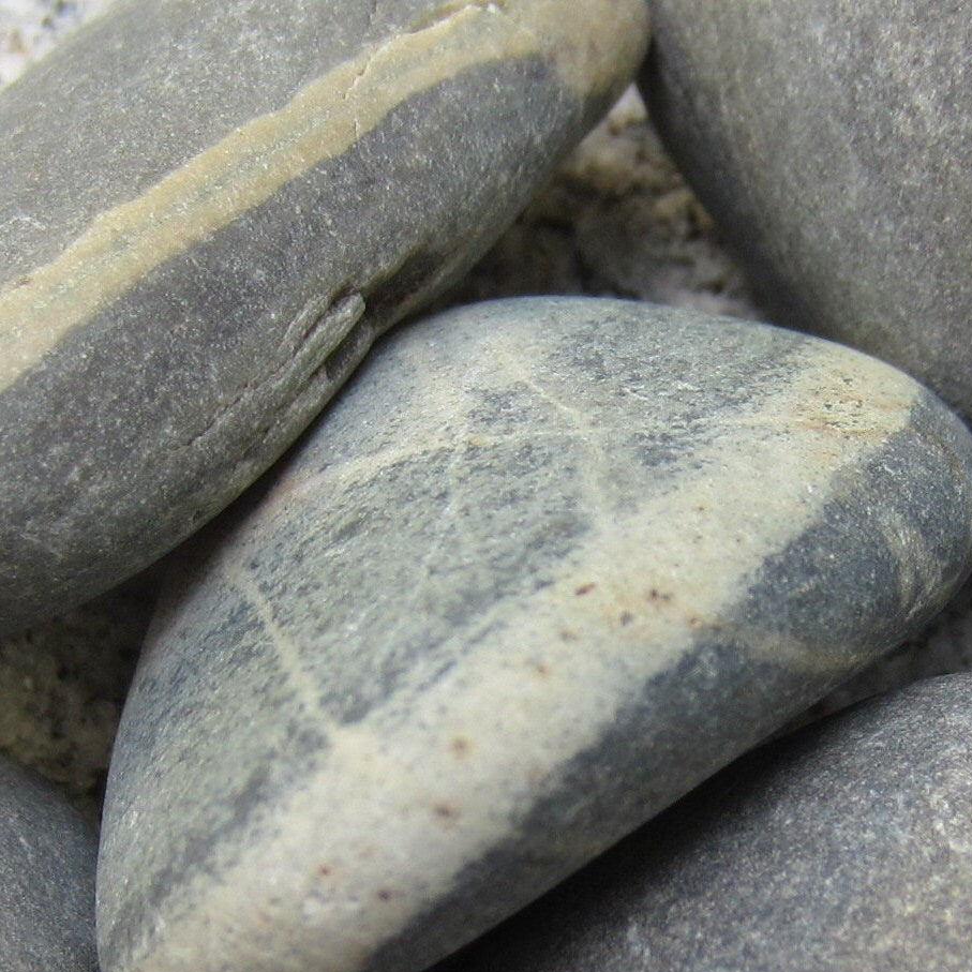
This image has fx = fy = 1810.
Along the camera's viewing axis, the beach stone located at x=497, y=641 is 11.5 centimeters out.
